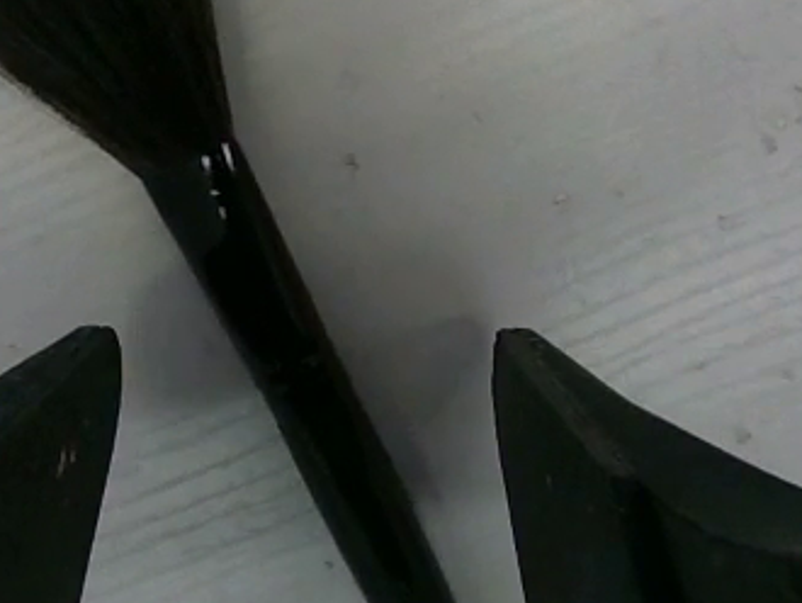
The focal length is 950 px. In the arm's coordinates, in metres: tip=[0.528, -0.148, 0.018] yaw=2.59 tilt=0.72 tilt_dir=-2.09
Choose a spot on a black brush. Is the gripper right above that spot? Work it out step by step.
Black brush: pixel (98, 18)
Going straight down, the gripper lands at: (304, 339)
Gap right in the image ≈ -0.029 m
Gap up in the image ≈ 0.051 m
Image right, in the arm's axes = (cos(yaw), sin(yaw)) = (cos(2.59), sin(2.59)) = (-0.852, 0.524)
Image up, in the arm's axes = (-sin(yaw), cos(yaw)) = (-0.524, -0.852)
Move = gap right × image right + gap up × image up = -0.029 × (-0.852, 0.524) + 0.051 × (-0.524, -0.852) = (-0.002, -0.059) m
Target = tip + move = (0.528, -0.148) + (-0.002, -0.059) = (0.526, -0.207) m
Length of the move = √((-0.002)² + (-0.059)²) = 0.059 m
Lined up (within 0.02 m)? 0.059 ≥ 0.02, so no
